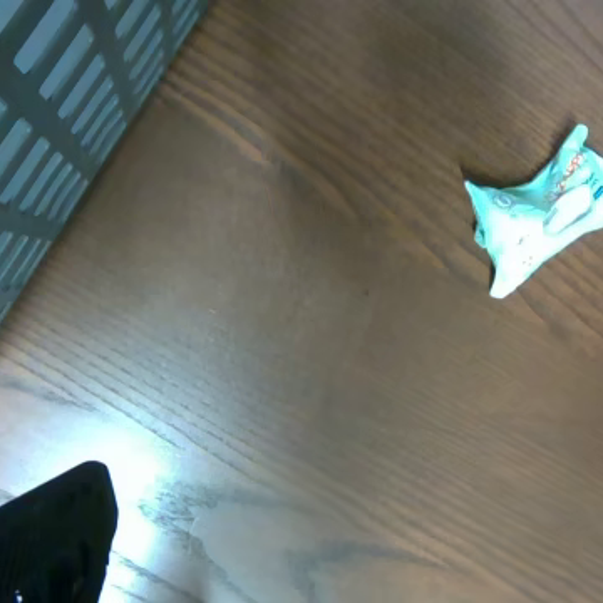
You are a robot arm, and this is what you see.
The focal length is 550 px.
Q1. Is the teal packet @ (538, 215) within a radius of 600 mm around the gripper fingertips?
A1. yes

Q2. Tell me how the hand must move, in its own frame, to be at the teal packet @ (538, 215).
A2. right: 110 mm, down: 34 mm, forward: 280 mm

